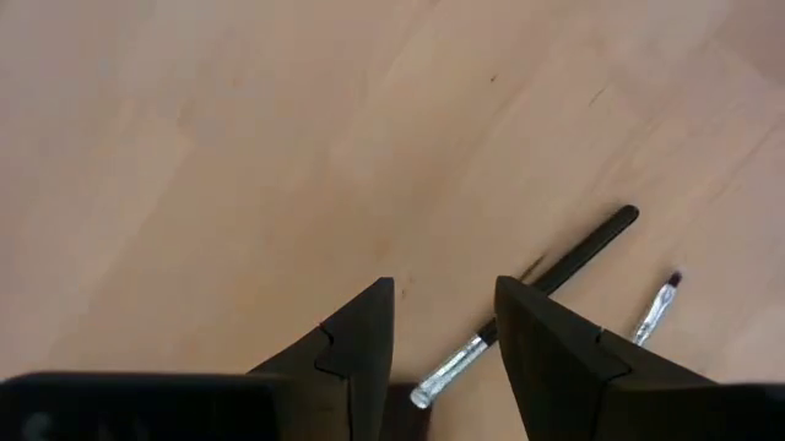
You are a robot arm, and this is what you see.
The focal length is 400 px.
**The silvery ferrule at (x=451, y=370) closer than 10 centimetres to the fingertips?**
Yes.

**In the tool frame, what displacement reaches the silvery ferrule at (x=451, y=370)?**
Right: 1.4 centimetres; down: 6.3 centimetres; forward: 4.3 centimetres.

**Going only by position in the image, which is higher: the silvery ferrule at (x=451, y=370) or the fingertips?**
The fingertips.

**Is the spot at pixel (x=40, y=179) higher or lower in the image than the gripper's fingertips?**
Higher.

